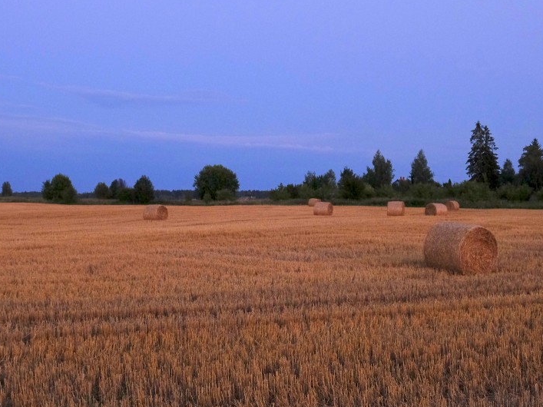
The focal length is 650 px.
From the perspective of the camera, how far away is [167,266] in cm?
1277

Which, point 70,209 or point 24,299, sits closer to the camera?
point 24,299

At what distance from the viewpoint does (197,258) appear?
14211 mm

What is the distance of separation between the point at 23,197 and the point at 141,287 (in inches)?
2791

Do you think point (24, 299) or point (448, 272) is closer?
point (24, 299)

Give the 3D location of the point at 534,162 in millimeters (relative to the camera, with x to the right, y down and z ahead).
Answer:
(26200, -4082, 66736)

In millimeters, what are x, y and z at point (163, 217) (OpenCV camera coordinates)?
(-5174, 686, 30804)

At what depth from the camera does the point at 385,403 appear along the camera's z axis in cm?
487

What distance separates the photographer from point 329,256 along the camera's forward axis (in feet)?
48.8

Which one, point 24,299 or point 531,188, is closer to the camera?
point 24,299

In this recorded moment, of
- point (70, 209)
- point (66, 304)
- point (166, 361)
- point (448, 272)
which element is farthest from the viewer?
point (70, 209)

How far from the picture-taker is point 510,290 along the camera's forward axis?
996cm

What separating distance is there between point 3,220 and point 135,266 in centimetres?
2270

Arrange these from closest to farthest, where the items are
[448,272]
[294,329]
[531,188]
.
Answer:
[294,329]
[448,272]
[531,188]

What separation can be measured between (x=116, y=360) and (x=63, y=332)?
1527 millimetres

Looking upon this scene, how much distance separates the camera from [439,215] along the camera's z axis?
32927mm

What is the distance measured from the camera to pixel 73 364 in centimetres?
568

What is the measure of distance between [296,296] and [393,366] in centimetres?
350

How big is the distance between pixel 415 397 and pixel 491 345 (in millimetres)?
1871

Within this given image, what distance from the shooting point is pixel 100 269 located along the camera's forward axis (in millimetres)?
12165

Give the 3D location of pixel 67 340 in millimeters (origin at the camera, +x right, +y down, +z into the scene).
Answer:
(-2090, 1404, 6466)

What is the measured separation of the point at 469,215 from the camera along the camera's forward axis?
32.7 meters

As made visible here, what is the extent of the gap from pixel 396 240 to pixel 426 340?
11.6 meters
